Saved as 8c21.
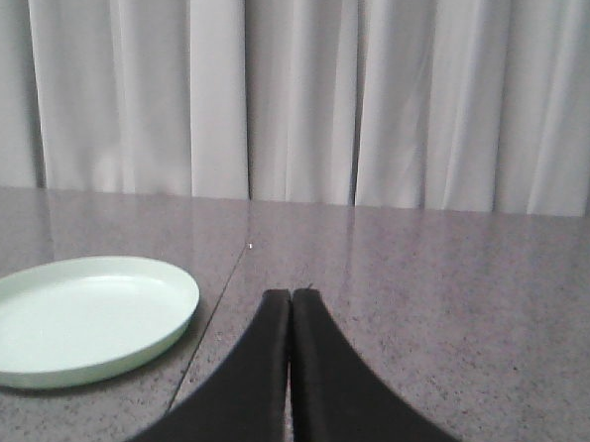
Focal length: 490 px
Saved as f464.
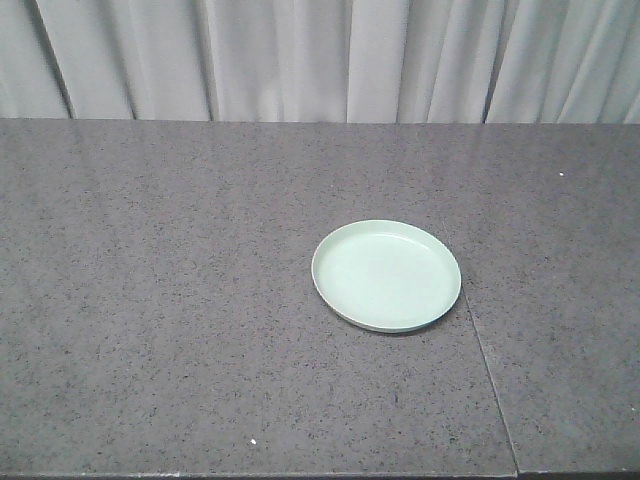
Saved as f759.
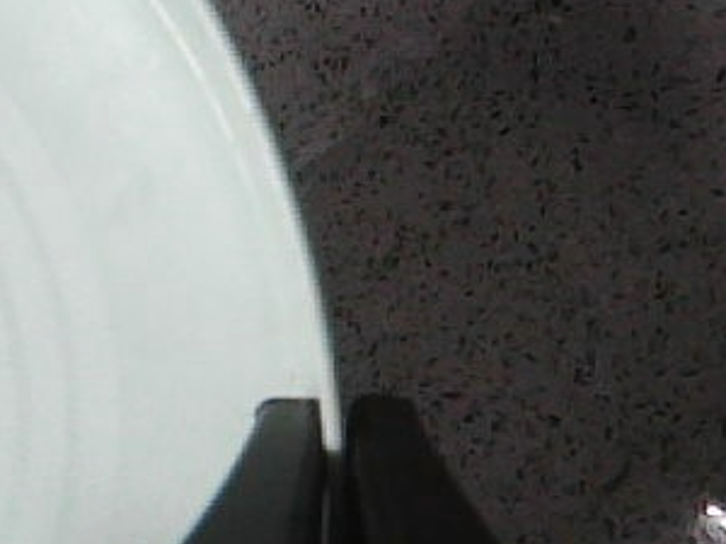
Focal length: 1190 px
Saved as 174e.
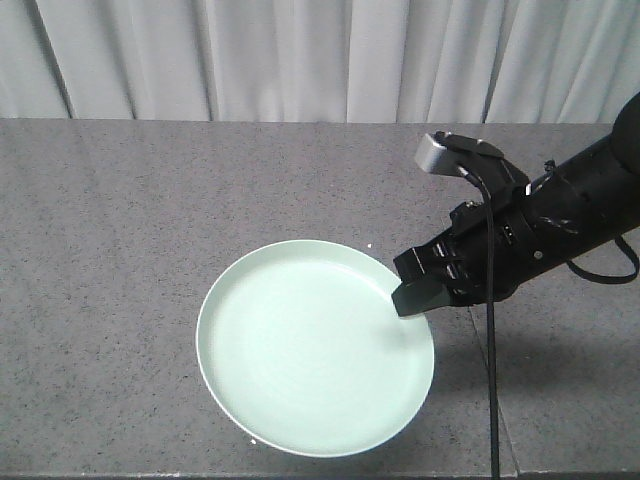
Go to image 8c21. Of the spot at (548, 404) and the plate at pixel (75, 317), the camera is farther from the plate at pixel (75, 317).
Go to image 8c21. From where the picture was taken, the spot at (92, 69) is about 756 mm away.
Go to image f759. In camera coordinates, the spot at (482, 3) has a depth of 261 mm.
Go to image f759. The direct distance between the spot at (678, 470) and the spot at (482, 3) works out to 107 mm.
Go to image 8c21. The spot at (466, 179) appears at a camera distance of 753 mm.
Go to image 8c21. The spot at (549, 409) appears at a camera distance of 323 mm.
